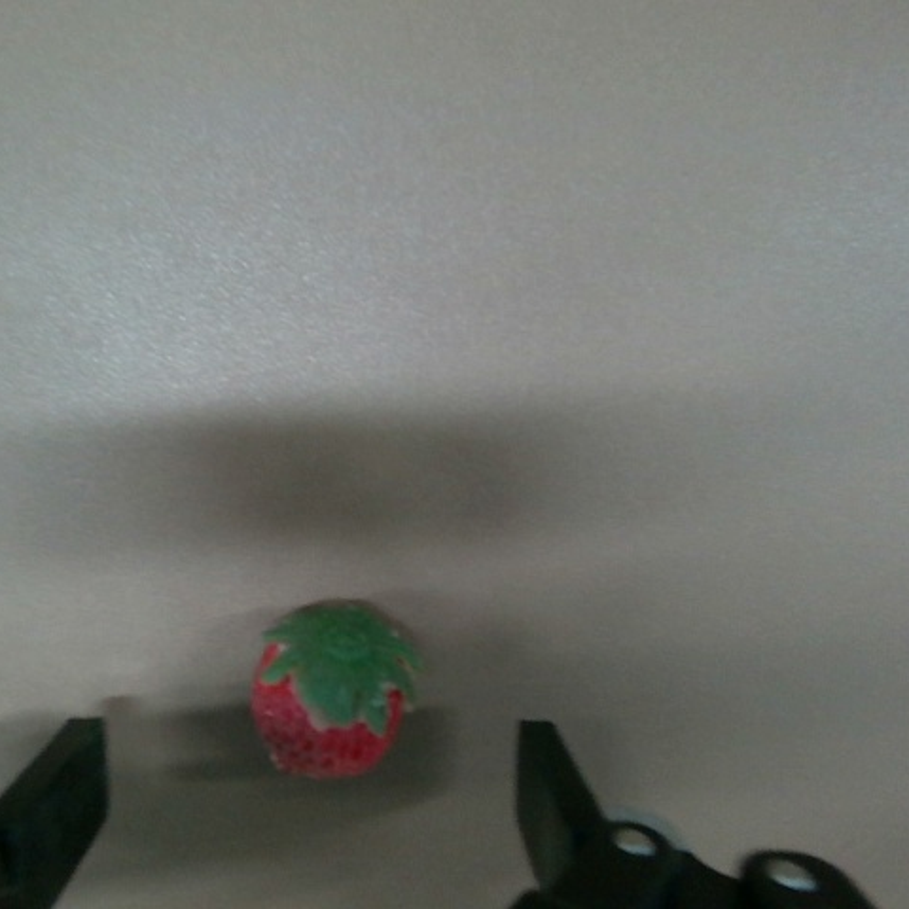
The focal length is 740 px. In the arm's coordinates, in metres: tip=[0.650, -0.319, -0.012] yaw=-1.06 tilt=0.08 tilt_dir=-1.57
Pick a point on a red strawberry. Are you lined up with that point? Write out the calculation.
Red strawberry: pixel (334, 690)
Where the gripper would land: (312, 740)
Offset right in the picture ~ 0.005 m
Offset up in the picture ~ 0.021 m
Picture right, in the arm's axes = (cos(yaw), sin(yaw)) = (cos(-1.06), sin(-1.06)) = (0.489, -0.872)
Picture up, in the arm's axes = (-sin(yaw), cos(yaw)) = (0.872, 0.489)
Move = offset right * picture right + offset up * picture up = 0.005 * (0.489, -0.872) + 0.021 * (0.872, 0.489) = (0.021, 0.006) m
Goal = tip + move = (0.650, -0.319) + (0.021, 0.006) = (0.671, -0.313) m
Distance to move = sqrt(0.021**2 + 0.006**2) = 0.022 m
Lined up (within 0.02 m)? 0.022 >= 0.02, so no
